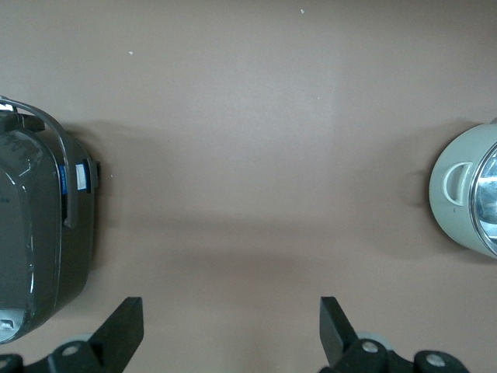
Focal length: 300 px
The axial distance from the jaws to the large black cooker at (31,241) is 26.9 cm.
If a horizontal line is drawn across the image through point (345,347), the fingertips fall above it.
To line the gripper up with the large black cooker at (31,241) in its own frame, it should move 31.1 cm to the left and 3.7 cm down.
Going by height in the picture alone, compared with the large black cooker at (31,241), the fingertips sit lower.
